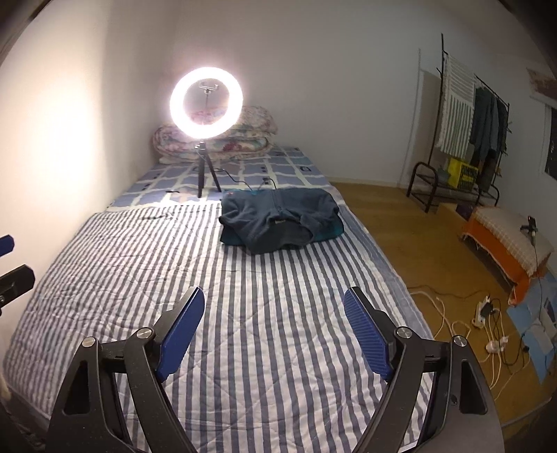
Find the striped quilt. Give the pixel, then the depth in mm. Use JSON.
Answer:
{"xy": [279, 331], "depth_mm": 329}

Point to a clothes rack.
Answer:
(470, 115)

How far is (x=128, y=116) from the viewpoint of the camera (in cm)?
79.5

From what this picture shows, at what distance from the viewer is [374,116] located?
5.174 ft

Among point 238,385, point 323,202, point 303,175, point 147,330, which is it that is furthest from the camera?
point 303,175

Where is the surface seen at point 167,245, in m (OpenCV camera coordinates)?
(-0.270, 0.034, 0.498)

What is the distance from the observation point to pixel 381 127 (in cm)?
163.5

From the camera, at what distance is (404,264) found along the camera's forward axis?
0.956 metres

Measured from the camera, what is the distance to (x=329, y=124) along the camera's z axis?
5.274ft

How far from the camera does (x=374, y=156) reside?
5.878 ft

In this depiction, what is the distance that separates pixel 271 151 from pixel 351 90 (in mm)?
919

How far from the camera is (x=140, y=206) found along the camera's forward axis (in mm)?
700

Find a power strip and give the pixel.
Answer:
(484, 310)

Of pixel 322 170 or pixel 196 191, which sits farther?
pixel 322 170

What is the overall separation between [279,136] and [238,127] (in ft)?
1.946

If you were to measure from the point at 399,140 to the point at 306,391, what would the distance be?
2195 millimetres

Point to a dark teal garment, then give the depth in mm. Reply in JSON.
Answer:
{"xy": [282, 220], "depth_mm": 496}

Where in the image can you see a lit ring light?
[207, 101]

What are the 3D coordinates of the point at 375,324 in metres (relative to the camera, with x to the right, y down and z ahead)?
(0.044, 0.040, 0.080)

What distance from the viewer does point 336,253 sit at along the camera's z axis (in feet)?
1.675

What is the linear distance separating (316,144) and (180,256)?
1.573 meters

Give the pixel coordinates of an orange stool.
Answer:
(505, 244)

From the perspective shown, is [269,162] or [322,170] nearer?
[269,162]
